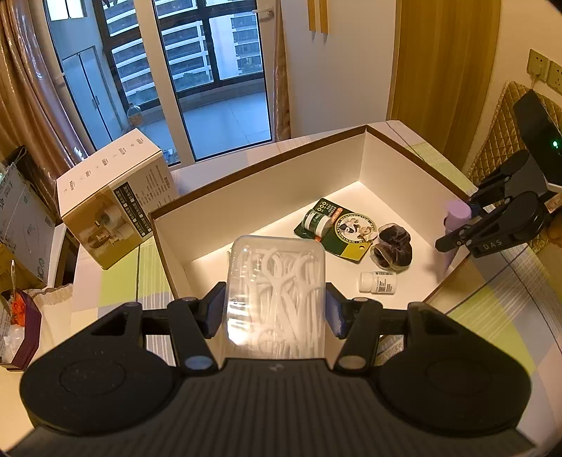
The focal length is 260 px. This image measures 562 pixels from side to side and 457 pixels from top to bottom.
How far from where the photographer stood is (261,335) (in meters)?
0.118

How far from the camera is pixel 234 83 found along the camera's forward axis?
103.16 inches

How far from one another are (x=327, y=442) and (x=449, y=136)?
1024mm

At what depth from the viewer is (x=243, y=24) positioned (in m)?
2.063

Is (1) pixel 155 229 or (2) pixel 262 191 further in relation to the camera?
(2) pixel 262 191

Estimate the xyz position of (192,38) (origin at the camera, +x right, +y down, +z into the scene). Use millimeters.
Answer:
(-841, -1856, 2011)

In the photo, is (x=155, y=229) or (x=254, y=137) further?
(x=254, y=137)

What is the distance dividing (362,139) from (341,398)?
0.420m

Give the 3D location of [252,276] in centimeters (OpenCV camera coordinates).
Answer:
(-1.3, 2.5, 13.1)

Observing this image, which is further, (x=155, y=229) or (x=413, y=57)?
(x=413, y=57)

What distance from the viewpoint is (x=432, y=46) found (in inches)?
19.51

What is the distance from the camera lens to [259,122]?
2.248 metres

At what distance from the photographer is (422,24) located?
1.446ft

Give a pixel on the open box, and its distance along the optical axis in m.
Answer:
[246, 197], 0.359 m

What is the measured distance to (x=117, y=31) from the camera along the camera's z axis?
64.42 inches

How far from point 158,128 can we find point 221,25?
4.051 ft

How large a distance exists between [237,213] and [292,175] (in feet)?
0.320

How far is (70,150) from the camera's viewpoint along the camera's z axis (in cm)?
106.2
